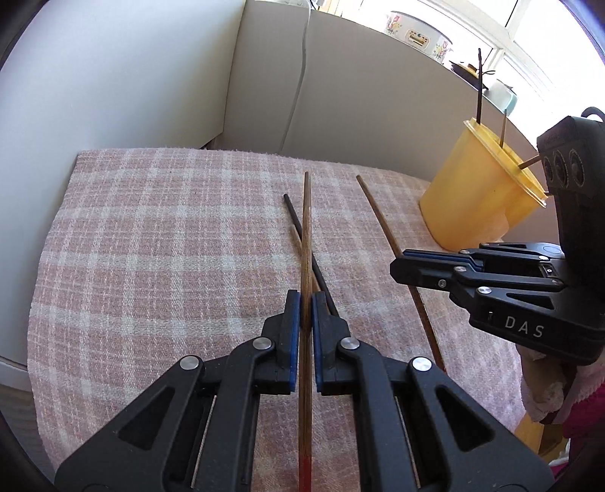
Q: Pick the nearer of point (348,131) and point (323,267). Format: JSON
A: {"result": "point (323,267)"}
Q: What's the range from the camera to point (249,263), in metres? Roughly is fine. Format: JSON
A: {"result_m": 0.17}
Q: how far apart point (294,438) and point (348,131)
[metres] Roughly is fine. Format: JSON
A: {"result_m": 0.43}
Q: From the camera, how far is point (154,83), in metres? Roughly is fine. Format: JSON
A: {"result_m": 0.21}
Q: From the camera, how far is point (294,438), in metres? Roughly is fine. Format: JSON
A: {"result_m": 0.11}
